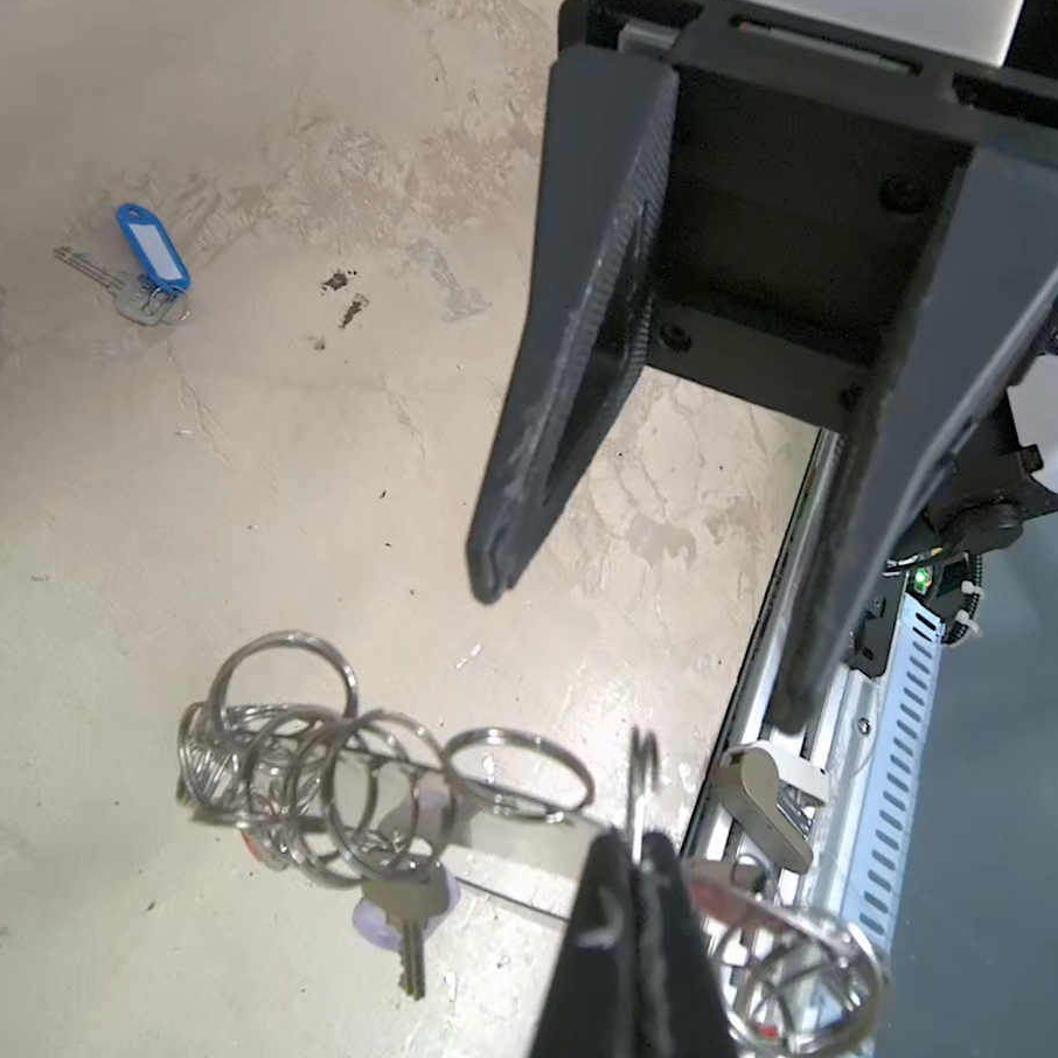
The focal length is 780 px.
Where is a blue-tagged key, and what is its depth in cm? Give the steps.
Position in the image: (146, 234)
Edge pixels: (126, 203), (178, 294)
Span in the image = sqrt((178 - 126)**2 + (294 - 203)**2) = 105 px
Actual span ~ 4.9 cm
Distance from the camera = focal length * actual span / span in the image = 780 * 4.9 / 105 = 36.4 cm
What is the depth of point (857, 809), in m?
0.464
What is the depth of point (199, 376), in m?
0.382
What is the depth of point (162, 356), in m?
0.377
